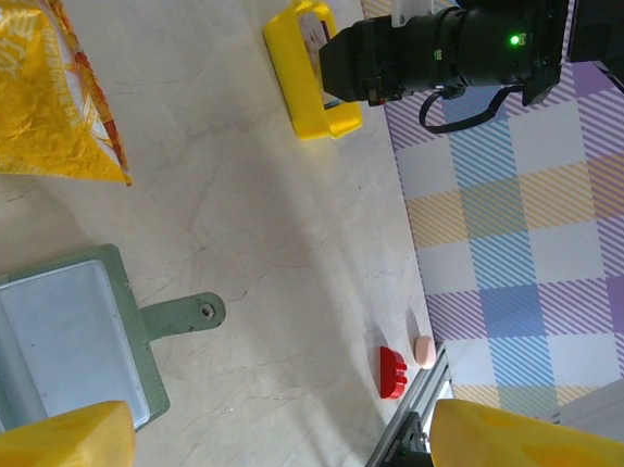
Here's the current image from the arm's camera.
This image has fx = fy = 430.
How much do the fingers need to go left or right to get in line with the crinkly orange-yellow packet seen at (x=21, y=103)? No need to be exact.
10 cm left to line up with the crinkly orange-yellow packet seen at (x=21, y=103).
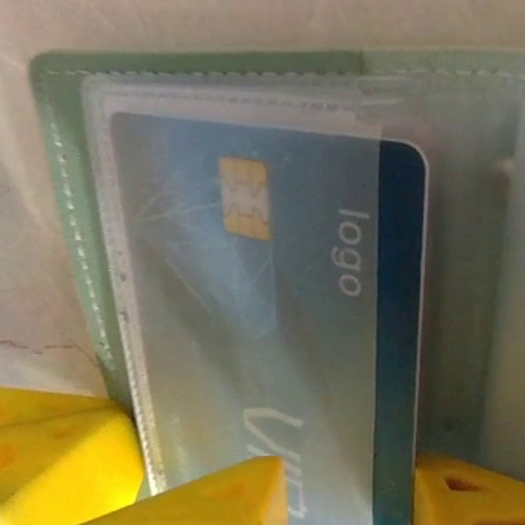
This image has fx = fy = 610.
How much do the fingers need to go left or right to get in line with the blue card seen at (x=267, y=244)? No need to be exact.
1 cm left to line up with the blue card seen at (x=267, y=244).
